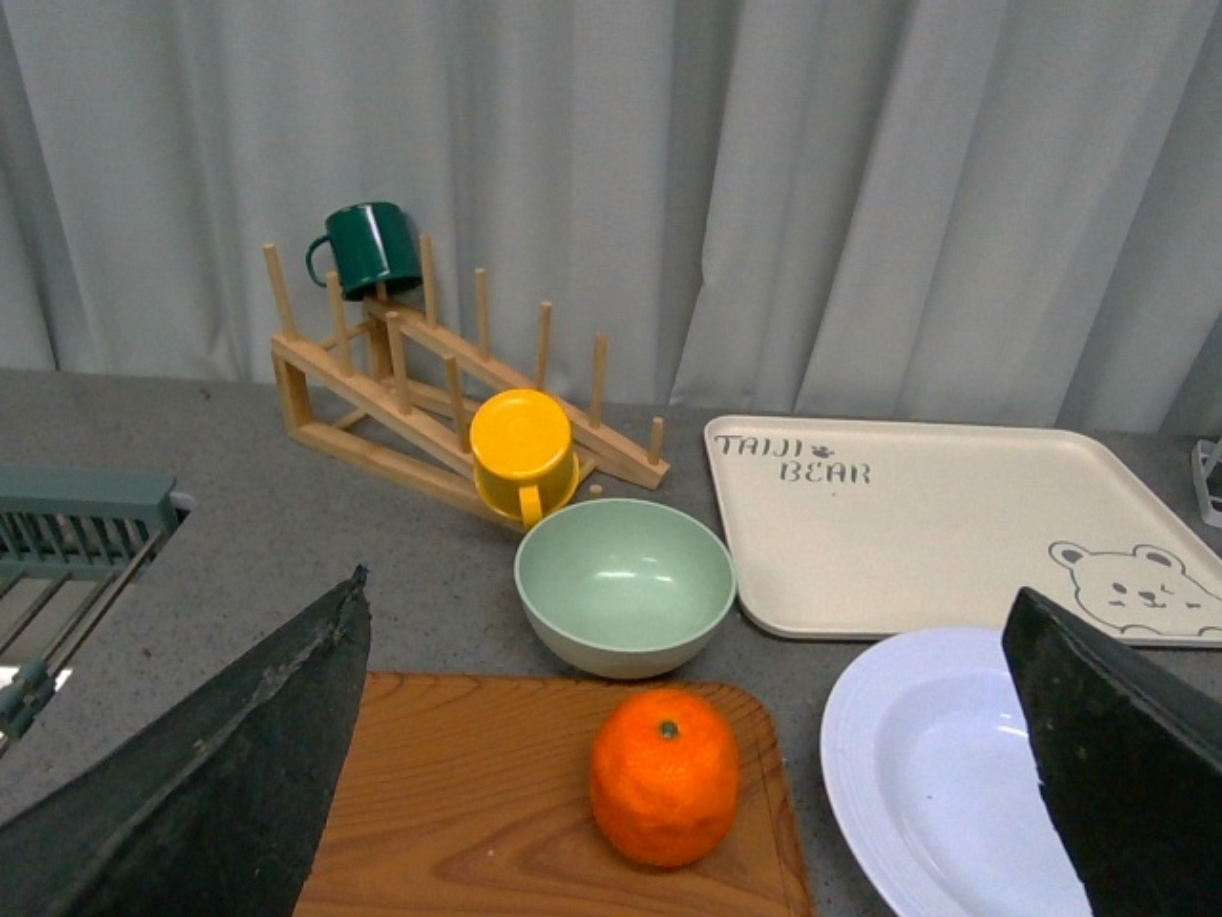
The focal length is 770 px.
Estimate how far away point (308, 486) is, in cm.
61.5
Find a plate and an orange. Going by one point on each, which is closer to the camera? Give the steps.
Plate: pixel (930, 782), depth ~ 41.4 cm
Orange: pixel (663, 755), depth ~ 33.4 cm
Comparison: 33.4 < 41.4
Answer: orange
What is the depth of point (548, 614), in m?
0.478
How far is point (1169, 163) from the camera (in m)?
0.646
